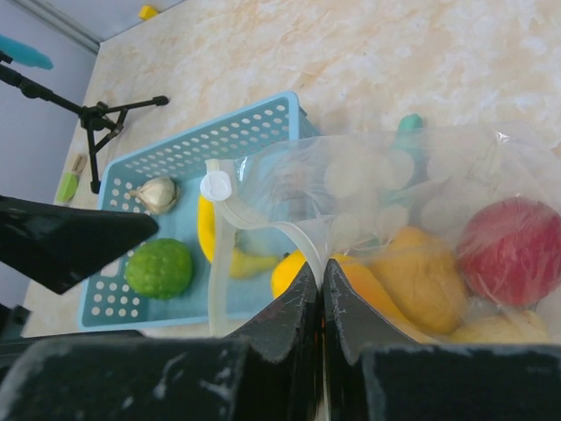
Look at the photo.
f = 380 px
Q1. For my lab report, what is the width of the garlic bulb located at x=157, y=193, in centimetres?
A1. About 4.4 centimetres

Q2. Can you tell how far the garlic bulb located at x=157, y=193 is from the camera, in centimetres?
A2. About 49.1 centimetres

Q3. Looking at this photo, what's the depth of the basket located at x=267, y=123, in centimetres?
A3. About 40.7 centimetres

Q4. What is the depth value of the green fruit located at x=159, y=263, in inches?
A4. About 17.1 inches

